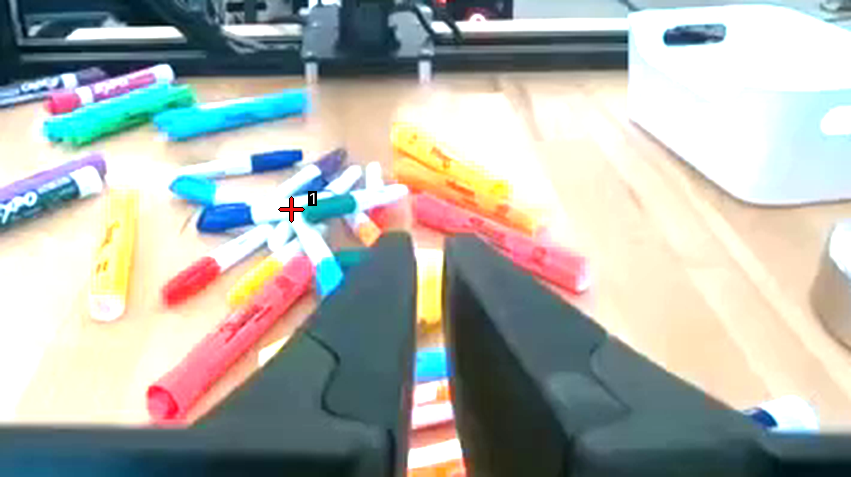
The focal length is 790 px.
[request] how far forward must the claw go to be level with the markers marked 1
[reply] about 12.7 inches
